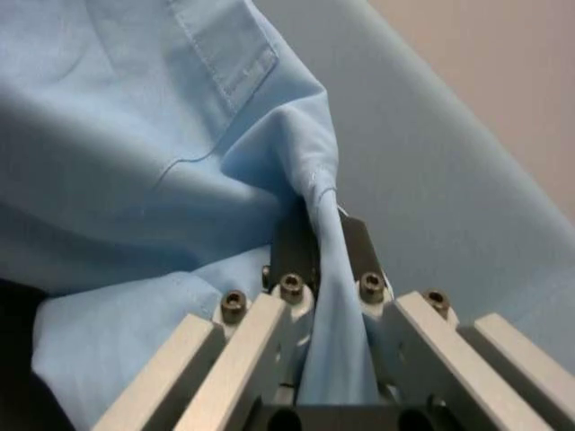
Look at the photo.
[request] Less than 30 cm from the camera: is that where the spot at pixel (373, 228) is? (Y/N)
[reply] N.
